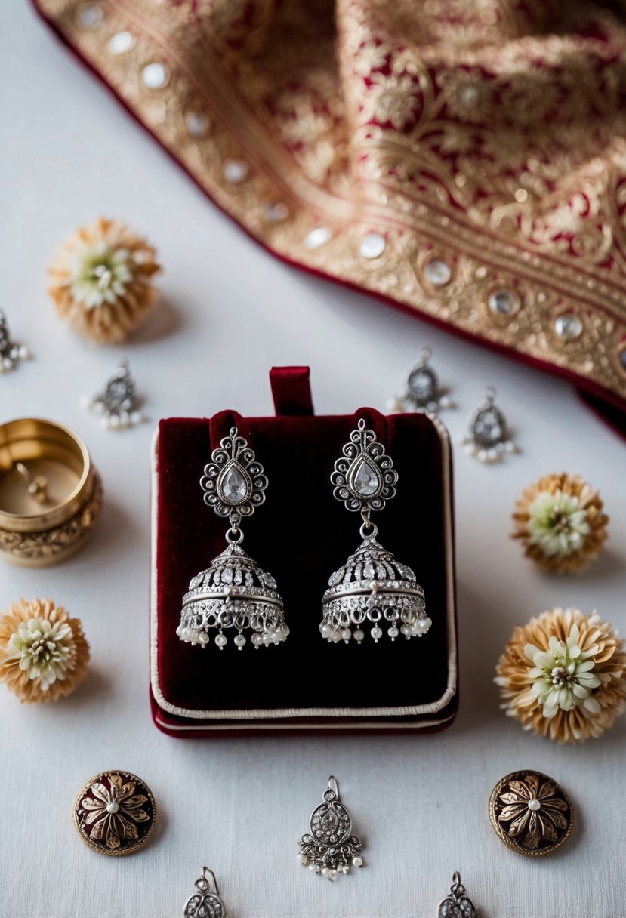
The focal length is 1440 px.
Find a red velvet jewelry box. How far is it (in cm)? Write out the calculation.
Position in the image: (302, 577)
Edges: (302, 368), (302, 731)
Apparent size = 731 - 368 = 363 px
Physical size ≈ 10.4 cm
Distance from the camera = focal length × physical size / apparent size = 1440 × 10.4 / 363 = 41.3 cm
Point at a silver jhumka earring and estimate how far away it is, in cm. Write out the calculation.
Position in the image: (371, 560)
Edges: (362, 419), (376, 641)
Apparent size = √((376 - 362)² + (641 - 419)²) = 222 px
Physical size ≈ 6.1 cm
Distance from the camera = focal length × physical size / apparent size = 1440 × 6.1 / 222 = 39.6 cm
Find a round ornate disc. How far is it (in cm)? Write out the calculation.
Position in the image: (115, 812)
Edges: (106, 854), (123, 771)
Apparent size = √((123 - 106)² + (854 - 771)²) = 85 px
Physical size ≈ 2.4 cm
Distance from the camera = focal length × physical size / apparent size = 1440 × 2.4 / 85 = 40.7 cm
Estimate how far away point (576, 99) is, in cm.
51.1
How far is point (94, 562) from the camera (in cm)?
45.3
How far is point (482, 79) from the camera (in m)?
0.503
